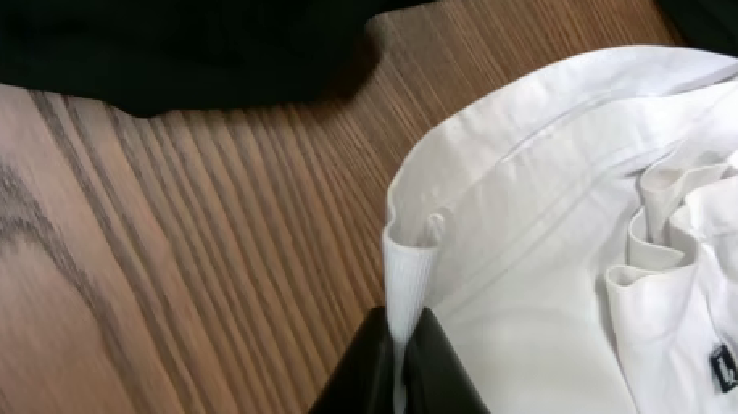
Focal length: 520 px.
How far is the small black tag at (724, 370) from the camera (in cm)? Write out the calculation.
Physical size ≈ 2.0 cm
Opposite edges: (716, 349), (733, 389)
Size in the image = sqrt((733 - 716)^2 + (389 - 349)^2) = 43 px
Distance from the camera = focal length * physical size / size in the image = 520 * 2.0 / 43 = 24.2 cm
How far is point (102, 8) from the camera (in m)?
0.17
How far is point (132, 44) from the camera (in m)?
0.18
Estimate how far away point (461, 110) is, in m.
0.22
